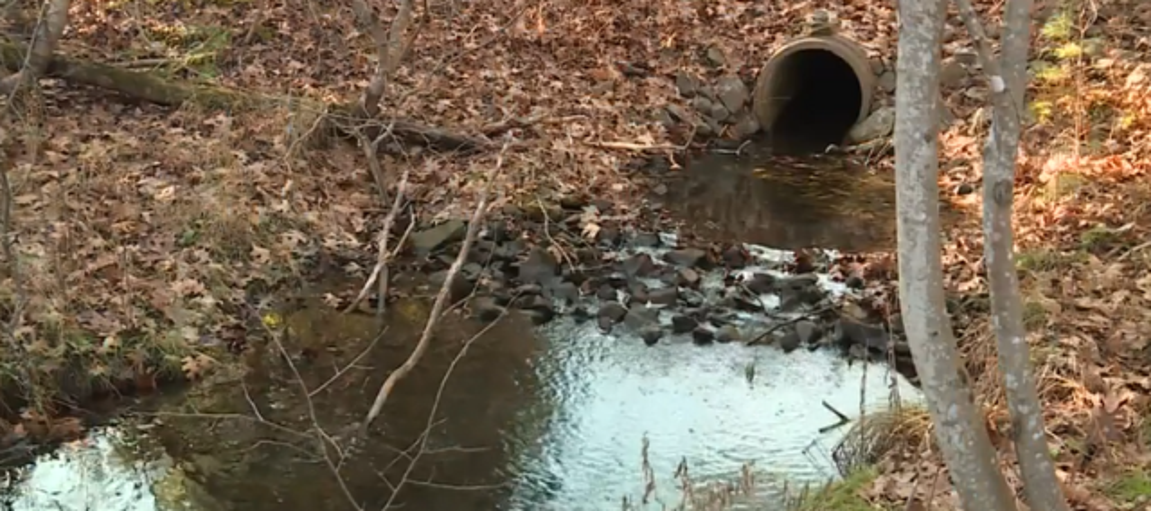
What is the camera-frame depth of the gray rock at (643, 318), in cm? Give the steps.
Edge pixels: (624, 318), (658, 318)
Real size parallel to the image plane ≈ 25.6 cm
Apparent size = 658 - 624 = 34 px
Focal length ≈ 1230 px
Depth = focal length · real size / apparent size = 1230 · 25.6 / 34 = 926.1 cm
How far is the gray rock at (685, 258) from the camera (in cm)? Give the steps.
Edge pixels: (664, 256), (704, 258)
Real size parallel to the image plane ≈ 33.7 cm
Apparent size = √((704 - 664)² + (258 - 256)²) = 40 px
Depth = focal length · real size / apparent size = 1230 · 33.7 / 40 = 1036.3 cm
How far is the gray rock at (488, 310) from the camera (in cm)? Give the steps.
Edge pixels: (473, 308), (505, 309)
Real size parallel to the image plane ≈ 25.1 cm
Apparent size = √((505 - 473)² + (309 - 308)²) = 32 px
Depth = focal length · real size / apparent size = 1230 · 25.1 / 32 = 964.8 cm
